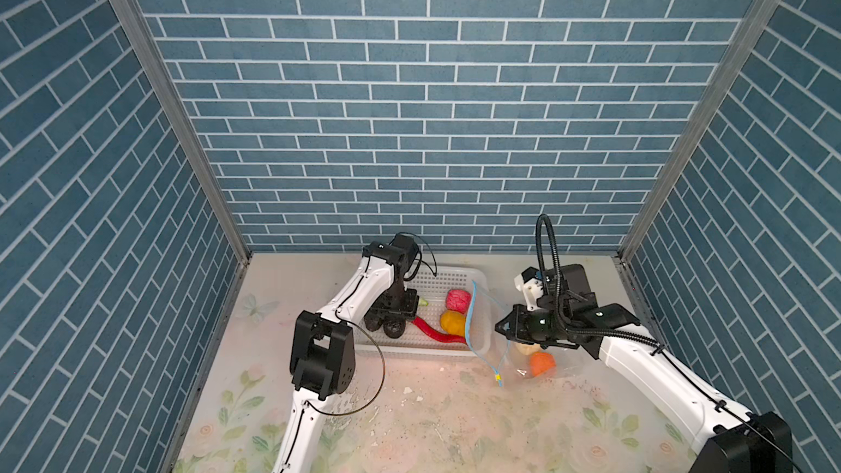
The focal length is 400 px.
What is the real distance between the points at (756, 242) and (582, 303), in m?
0.44
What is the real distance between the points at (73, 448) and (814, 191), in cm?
129.5
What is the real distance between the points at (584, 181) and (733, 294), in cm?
43.7
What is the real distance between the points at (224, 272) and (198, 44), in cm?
58.3
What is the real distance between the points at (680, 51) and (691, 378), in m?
0.72
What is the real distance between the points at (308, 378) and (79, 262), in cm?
42.2
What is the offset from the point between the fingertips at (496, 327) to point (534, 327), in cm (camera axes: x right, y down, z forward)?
4.7, -1.1, -11.4
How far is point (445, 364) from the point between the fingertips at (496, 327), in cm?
21.2
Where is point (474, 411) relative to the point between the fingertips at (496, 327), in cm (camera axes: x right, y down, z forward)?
-3.4, 20.1, 7.9
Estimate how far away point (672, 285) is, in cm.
105.7
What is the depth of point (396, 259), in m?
0.77
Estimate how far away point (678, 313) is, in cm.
103.7
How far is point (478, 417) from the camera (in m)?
0.91
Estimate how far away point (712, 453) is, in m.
0.42
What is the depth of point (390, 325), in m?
1.00
